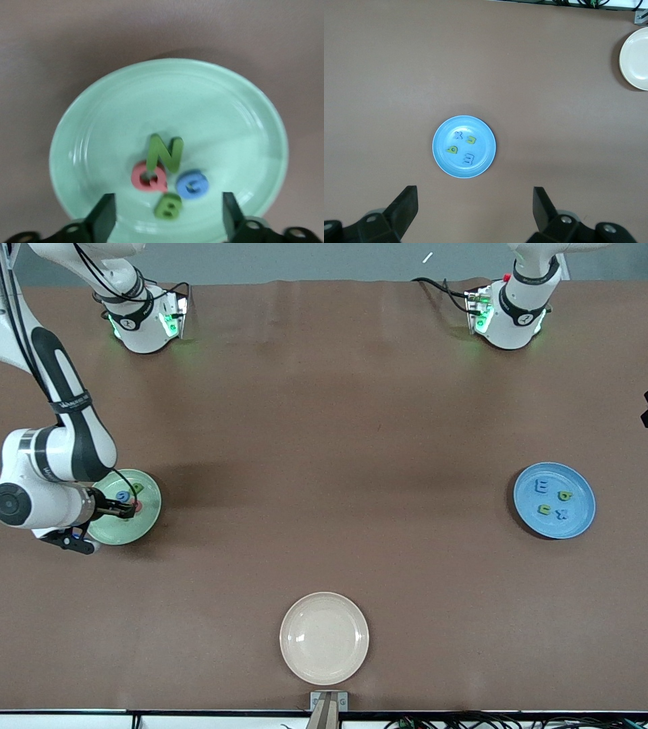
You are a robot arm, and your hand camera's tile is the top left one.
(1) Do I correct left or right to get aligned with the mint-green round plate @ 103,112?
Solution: left
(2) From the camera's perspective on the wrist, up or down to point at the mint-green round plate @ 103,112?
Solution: up
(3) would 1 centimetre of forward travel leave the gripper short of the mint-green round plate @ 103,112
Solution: yes
